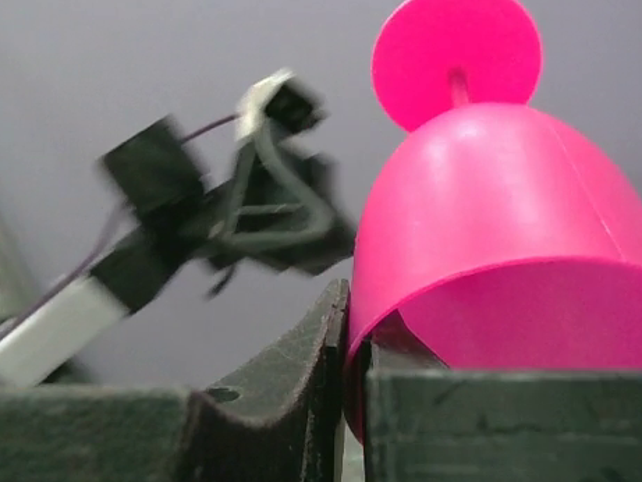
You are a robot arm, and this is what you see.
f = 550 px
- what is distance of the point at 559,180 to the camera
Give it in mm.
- 107 mm
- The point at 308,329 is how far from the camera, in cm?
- 11.0 cm
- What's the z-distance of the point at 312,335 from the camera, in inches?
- 4.1 in
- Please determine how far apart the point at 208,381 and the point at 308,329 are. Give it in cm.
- 87.3 cm
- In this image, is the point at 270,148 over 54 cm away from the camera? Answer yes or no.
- no
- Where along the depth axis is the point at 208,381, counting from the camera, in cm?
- 93.6 cm
